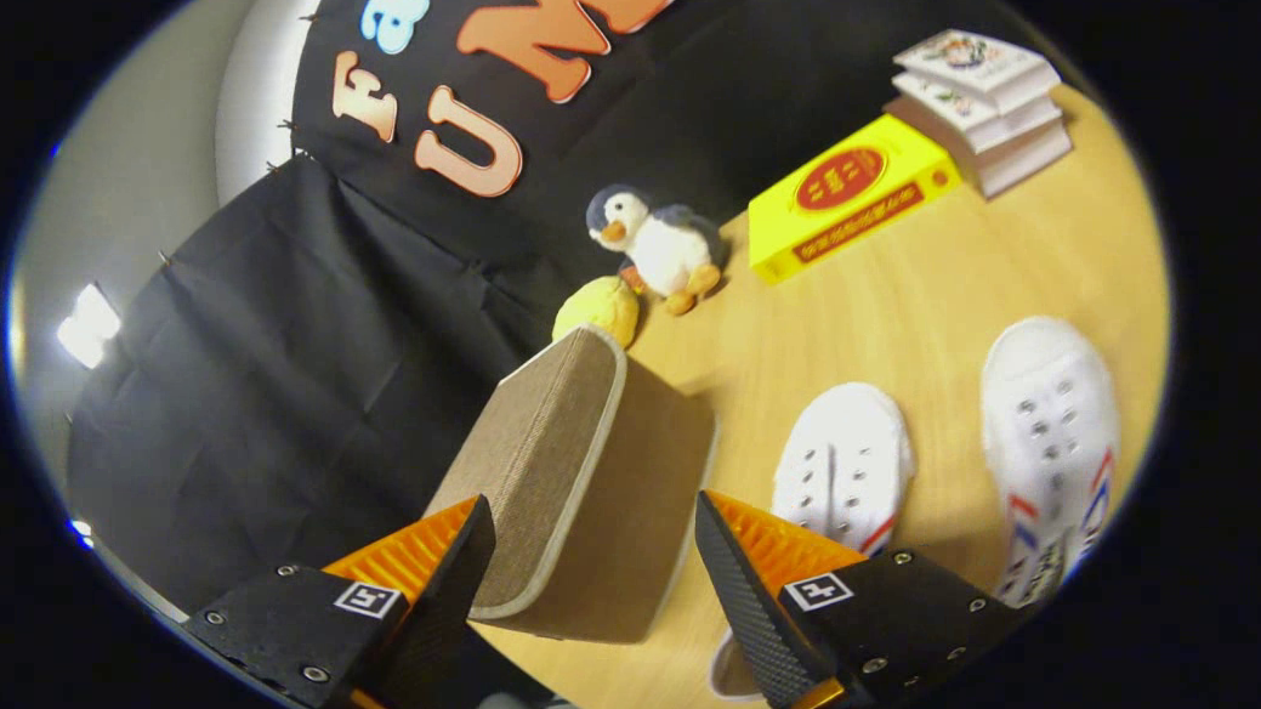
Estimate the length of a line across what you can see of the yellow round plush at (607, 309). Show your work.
Actual size ≈ 12.3 cm
Opposite edges: (563, 304), (640, 314)
Size in the image = √((640 − 563)² + (314 − 304)²) = 78 px
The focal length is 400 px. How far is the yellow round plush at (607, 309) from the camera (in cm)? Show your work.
Depth = focal length × actual size / size in the image = 400 × 12.3 / 78 = 63.1 cm
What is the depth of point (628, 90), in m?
0.572
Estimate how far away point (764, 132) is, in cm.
54.2
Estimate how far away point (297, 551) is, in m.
0.674
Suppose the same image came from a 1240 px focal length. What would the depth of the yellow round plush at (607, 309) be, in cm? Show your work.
Depth = focal length × actual size / size in the image = 1240 × 12.3 / 78 = 195.5 cm
